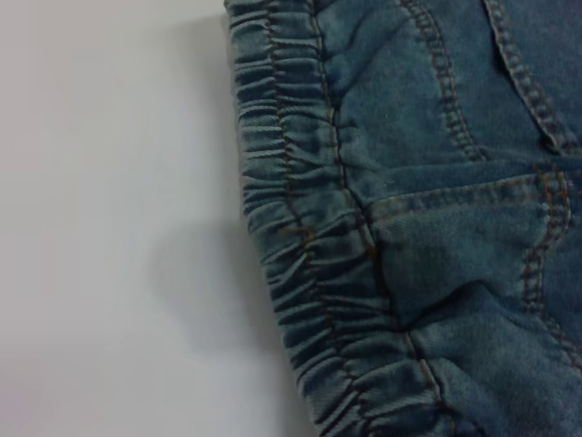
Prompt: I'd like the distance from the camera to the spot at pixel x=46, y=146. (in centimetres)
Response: Maybe 26.2 centimetres.

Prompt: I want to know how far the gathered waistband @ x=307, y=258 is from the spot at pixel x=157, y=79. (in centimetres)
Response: It's about 11.8 centimetres.

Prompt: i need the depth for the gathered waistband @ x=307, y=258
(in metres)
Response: Its depth is about 0.234 metres.

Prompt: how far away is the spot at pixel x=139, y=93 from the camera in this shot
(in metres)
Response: Approximately 0.276 metres.

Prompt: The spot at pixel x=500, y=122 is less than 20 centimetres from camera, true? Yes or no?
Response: No.

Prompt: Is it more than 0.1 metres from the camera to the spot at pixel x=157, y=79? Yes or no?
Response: Yes.

